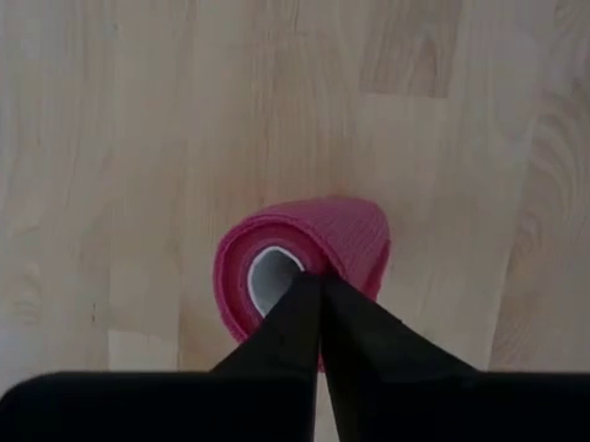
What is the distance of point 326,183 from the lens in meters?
0.21

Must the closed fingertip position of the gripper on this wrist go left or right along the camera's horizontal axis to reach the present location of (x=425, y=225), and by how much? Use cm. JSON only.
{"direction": "right", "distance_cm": 6.1}

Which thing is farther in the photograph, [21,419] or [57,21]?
[57,21]

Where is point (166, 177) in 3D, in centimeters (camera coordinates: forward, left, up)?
(21.5, 7.0, 2.4)

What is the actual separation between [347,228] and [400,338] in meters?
0.06

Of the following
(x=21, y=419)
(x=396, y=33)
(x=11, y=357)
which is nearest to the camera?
(x=21, y=419)

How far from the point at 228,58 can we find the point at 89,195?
10.9 centimetres

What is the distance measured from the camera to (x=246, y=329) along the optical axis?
12.0cm

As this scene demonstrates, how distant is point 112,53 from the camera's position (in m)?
0.21

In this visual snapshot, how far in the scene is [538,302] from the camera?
8.30 inches

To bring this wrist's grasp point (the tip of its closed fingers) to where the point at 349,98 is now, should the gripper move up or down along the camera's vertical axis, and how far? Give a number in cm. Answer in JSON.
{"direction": "up", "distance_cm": 8.2}

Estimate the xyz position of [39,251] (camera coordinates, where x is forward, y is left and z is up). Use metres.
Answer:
(0.228, 0.150, -0.018)

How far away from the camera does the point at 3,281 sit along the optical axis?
23.3 cm

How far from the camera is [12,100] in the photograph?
0.21m

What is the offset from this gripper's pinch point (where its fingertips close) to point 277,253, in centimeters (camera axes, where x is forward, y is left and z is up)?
(0.4, 1.2, 1.1)

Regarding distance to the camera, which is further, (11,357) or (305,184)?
(11,357)

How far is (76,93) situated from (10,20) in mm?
53

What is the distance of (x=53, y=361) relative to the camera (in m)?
0.24

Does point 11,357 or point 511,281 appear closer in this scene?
point 511,281

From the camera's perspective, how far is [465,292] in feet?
0.70

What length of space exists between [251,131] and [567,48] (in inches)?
6.18

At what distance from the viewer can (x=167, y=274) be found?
0.22m

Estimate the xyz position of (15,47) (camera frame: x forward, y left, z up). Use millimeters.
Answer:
(211, 153, 95)

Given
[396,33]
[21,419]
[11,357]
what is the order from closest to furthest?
1. [21,419]
2. [396,33]
3. [11,357]

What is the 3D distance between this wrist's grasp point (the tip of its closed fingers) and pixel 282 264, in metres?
0.01

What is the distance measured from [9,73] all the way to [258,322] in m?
0.21

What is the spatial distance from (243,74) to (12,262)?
17.6cm
